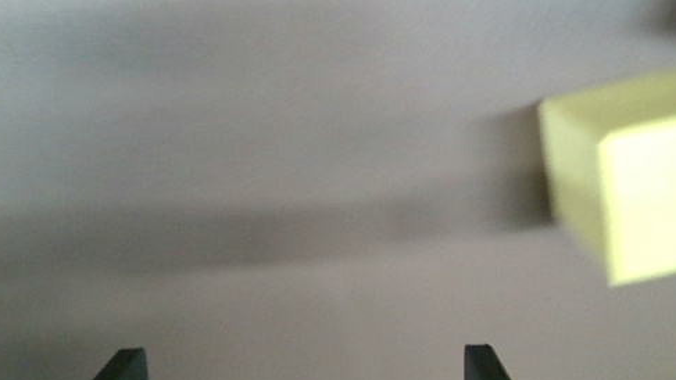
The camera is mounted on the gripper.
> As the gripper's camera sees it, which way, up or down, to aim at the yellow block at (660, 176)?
It has to go up to point at the yellow block at (660, 176).
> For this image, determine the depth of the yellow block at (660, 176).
Depth: 19.1 centimeters.
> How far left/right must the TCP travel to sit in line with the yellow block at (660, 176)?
Maybe 12.4 centimeters to the right.
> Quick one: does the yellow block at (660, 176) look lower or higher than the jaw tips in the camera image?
In the camera image, the yellow block at (660, 176) appears higher than the jaw tips.
